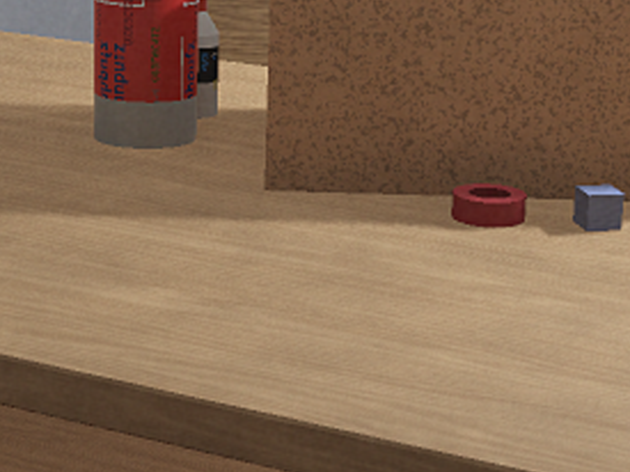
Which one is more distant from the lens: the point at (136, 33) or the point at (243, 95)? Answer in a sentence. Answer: Comparing how far the point at (136, 33) and the point at (243, 95) are from the camera, the farther is the point at (243, 95).
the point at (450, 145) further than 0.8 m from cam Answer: Yes.
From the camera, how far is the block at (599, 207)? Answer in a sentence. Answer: The distance from the camera to the block at (599, 207) is 1.17 m.
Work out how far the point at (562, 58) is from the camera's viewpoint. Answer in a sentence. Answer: From the lens, the point at (562, 58) is about 1.23 m away.
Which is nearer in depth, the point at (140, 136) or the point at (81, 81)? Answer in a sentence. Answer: Depth-wise, of the point at (140, 136) and the point at (81, 81), the nearer is the point at (140, 136).
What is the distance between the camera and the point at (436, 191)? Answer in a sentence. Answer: Looking through the camera, the point at (436, 191) is about 1.26 m away.
